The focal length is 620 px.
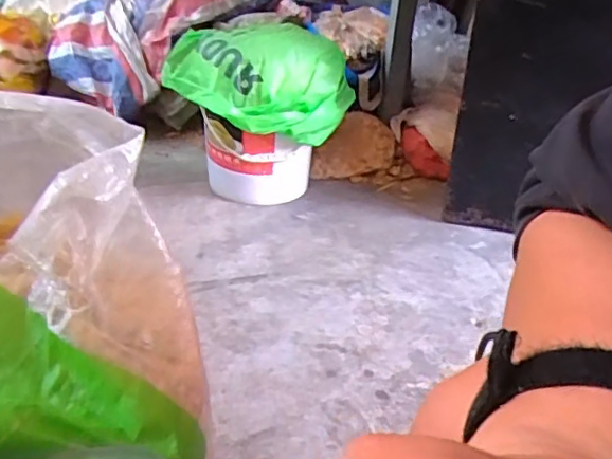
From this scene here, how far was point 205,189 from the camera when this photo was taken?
1.473 m

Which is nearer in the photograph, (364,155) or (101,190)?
(101,190)

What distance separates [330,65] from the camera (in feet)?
4.356

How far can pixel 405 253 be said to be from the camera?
128.4 centimetres

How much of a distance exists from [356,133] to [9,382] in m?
1.330

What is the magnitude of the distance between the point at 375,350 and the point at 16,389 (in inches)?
30.01

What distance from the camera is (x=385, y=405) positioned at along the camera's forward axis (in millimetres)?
925

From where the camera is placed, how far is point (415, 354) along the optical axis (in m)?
1.015

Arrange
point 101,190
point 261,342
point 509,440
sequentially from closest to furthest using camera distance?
point 509,440
point 101,190
point 261,342

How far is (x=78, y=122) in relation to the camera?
0.368 metres

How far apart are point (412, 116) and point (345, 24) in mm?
301

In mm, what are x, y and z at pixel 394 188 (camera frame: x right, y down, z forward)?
(216, -100, 1522)

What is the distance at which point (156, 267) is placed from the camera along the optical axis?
0.366 metres

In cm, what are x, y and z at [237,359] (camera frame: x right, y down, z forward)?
(-10.9, 20.6, 99.1)

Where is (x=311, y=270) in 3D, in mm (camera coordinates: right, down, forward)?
(11, 79, 1212)

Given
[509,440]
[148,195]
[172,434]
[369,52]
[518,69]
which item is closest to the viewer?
[509,440]

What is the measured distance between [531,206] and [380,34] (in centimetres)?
146.8

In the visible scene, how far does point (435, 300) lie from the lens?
45.13 inches

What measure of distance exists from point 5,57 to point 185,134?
1.562 feet

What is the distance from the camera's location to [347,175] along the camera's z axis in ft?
5.048

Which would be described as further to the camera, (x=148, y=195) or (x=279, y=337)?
(x=148, y=195)

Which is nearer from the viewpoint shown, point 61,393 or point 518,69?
point 61,393

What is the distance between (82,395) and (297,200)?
1140 millimetres
